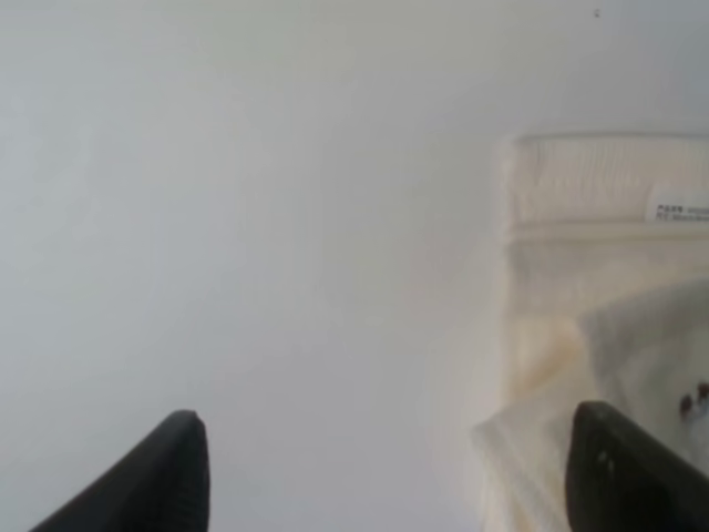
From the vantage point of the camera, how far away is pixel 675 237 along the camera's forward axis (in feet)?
0.623

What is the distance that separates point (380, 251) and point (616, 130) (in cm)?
7.2

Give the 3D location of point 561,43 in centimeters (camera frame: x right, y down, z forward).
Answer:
(5.1, -5.8, 17.3)

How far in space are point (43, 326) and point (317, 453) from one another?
0.300ft

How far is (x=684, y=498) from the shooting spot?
87 millimetres

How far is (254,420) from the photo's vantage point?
213 mm

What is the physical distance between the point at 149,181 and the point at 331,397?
85 millimetres

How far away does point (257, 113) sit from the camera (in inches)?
7.18

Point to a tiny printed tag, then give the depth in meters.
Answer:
(678, 207), 0.188 meters

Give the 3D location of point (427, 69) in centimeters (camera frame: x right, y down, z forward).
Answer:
(1.8, -5.3, 17.7)

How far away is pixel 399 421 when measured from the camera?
210 millimetres

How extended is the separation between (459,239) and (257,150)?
0.062 meters

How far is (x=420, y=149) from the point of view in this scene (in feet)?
0.603

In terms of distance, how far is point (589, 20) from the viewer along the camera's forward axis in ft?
0.561

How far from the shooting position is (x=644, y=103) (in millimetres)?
177
